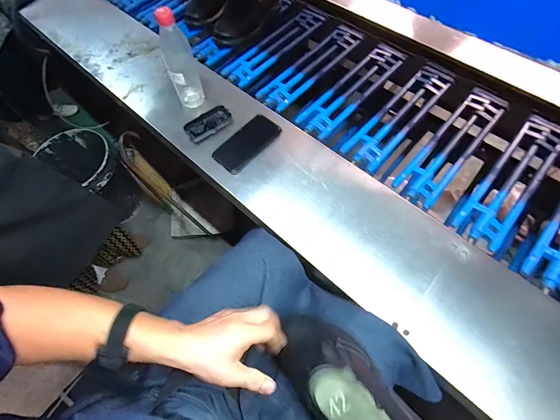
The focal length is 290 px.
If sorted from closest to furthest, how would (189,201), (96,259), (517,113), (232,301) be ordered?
1. (232,301)
2. (517,113)
3. (96,259)
4. (189,201)

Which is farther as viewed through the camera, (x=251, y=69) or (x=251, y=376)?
(x=251, y=69)

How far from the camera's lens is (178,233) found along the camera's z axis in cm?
131.4

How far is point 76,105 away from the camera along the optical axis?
165.4cm

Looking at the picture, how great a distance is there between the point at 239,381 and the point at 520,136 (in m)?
0.821

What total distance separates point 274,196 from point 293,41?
1.845ft

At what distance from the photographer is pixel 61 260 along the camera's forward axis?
0.813 metres

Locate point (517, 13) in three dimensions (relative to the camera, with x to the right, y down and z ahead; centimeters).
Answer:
(21.8, -18.1, 27.2)

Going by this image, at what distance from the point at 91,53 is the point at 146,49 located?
17.5 centimetres

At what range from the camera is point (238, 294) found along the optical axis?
472 millimetres

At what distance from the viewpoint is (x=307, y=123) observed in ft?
2.411

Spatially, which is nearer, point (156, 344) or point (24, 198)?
point (156, 344)

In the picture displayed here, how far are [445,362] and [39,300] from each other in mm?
584

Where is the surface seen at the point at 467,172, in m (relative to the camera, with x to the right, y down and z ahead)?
(0.689, -0.140, 1.104)

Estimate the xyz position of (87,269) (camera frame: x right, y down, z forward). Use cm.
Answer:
(-80.6, 24.8, 116.9)

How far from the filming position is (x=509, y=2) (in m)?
0.270

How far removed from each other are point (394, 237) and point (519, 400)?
0.959ft

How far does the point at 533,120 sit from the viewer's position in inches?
29.03

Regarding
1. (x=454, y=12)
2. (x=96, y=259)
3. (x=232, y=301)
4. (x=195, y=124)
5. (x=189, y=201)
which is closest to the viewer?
(x=454, y=12)

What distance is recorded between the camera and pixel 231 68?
82.6 cm

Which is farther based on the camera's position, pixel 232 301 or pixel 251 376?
pixel 232 301

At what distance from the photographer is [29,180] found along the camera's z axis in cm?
68.1

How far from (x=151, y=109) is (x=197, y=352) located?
1.976 ft
